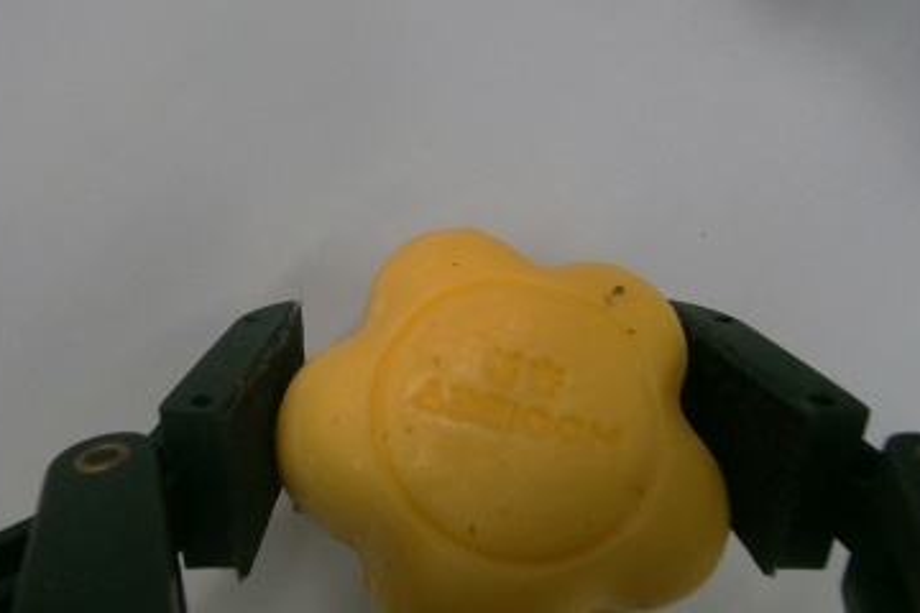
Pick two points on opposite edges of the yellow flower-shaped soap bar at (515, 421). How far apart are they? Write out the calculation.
Physical span: about 5.6 cm
Edges: (279, 421), (683, 421)
Apparent span = 683 - 279 = 404 px
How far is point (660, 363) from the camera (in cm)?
7.9
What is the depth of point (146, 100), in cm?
13.9
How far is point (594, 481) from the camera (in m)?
0.068
